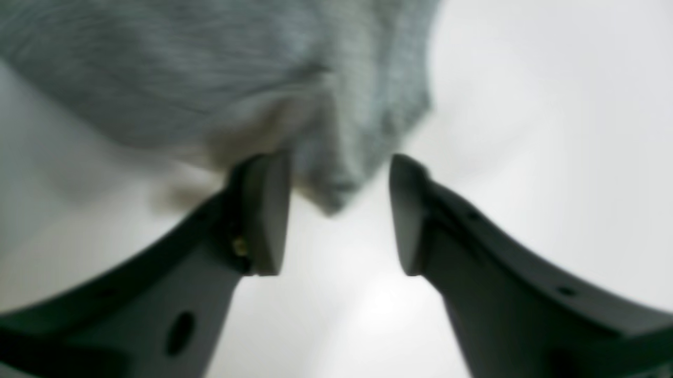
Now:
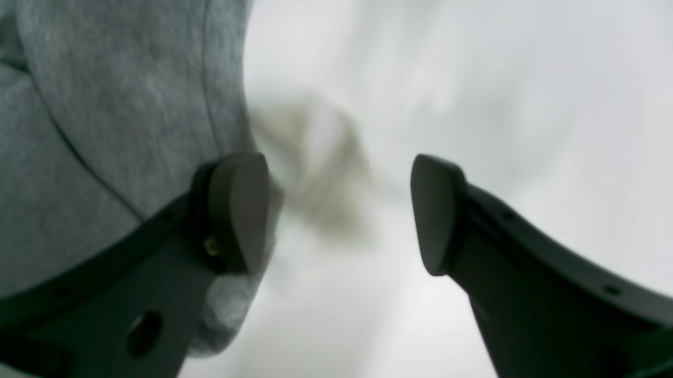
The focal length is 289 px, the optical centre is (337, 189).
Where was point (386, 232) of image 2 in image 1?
[469, 165]
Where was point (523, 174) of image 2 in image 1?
[566, 160]
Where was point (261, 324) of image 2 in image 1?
[351, 206]
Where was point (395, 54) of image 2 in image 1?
[523, 27]
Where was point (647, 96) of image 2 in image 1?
[647, 138]
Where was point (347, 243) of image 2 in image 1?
[440, 162]
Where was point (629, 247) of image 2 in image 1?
[604, 239]
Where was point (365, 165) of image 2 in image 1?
[474, 104]
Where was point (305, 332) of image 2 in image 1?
[383, 225]
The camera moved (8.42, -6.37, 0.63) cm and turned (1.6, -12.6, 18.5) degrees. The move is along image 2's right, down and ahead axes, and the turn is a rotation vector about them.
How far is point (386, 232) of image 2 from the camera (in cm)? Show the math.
In image 1: (469, 165)
Lens distortion: small
With the camera's turn undone = (469, 165) rotated by (-1.6, 12.6, -18.5) degrees = (538, 113)
Disparity in x = 538 - 386 = 152 px
Pixels from centre = 538 - 337 = 201 px
Depth = (focal length × move right - pixels from centre × move ahead) / disparity = (289 × 8.42 - 201 × 0.63) / 152 = (2433.38 - 126.63) / 152 = 2306.75 / 152 = 15.2 cm
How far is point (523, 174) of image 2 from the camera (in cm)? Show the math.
In image 1: (566, 160)
Lens distortion: small
With the camera's turn undone = (566, 160) rotated by (-1.6, 12.6, -18.5) degrees = (663, 63)
Disparity in x = 663 - 523 = 140 px
Pixels from centre = 663 - 337 = 326 px
Depth = (focal length × move right - pixels from centre × move ahead) / disparity = (289 × 8.42 - 326 × 0.63) / 140 = (2433.38 - 205.38) / 140 = 2228 / 140 = 15.9 cm
